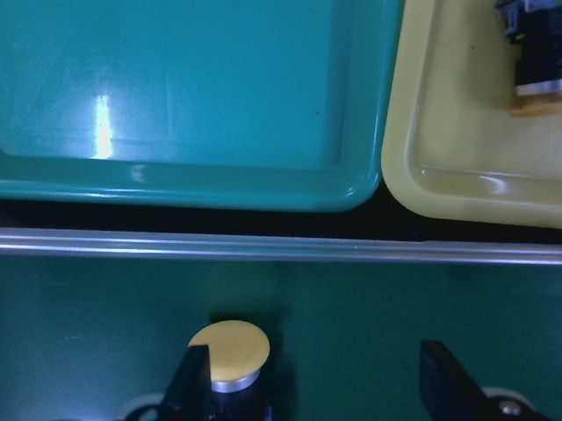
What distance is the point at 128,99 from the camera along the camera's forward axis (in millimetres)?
239

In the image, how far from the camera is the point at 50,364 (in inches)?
8.36

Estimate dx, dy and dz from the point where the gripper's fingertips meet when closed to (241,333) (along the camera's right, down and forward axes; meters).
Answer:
(-0.032, 0.002, 0.038)

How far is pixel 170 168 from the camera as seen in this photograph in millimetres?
247

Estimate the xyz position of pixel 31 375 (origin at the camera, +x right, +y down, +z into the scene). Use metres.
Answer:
(-0.133, 0.088, 0.214)

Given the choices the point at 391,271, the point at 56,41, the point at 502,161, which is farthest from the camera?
the point at 502,161

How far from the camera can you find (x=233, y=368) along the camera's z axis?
0.183 m

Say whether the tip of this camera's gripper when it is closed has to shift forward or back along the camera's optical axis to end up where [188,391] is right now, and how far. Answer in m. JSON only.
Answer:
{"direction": "back", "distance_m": 0.043}

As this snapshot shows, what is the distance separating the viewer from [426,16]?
0.201m

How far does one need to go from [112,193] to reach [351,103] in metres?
0.145

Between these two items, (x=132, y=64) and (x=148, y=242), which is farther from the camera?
(x=132, y=64)

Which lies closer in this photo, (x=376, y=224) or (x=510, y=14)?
(x=510, y=14)

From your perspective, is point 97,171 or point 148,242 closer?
point 148,242

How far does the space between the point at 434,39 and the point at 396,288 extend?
0.463ft

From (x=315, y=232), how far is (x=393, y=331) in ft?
0.269

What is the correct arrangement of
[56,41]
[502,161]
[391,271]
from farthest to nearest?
[502,161] → [56,41] → [391,271]

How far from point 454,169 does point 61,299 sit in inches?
9.11

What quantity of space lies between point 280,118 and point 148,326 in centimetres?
13.6

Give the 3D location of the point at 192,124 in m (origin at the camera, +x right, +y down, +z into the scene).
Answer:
(-0.054, -0.051, 0.243)

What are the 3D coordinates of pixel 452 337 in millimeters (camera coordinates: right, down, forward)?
(87, 65, 208)

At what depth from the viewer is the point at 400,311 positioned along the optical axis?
20.4 centimetres

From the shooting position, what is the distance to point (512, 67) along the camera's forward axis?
0.773 ft

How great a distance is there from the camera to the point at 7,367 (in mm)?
212

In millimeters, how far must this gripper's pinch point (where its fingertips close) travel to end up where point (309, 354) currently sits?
54

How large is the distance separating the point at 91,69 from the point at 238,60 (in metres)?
0.084

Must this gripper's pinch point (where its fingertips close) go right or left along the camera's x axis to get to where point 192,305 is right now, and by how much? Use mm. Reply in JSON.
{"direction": "left", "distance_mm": 56}

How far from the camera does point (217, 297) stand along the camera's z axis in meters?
0.201
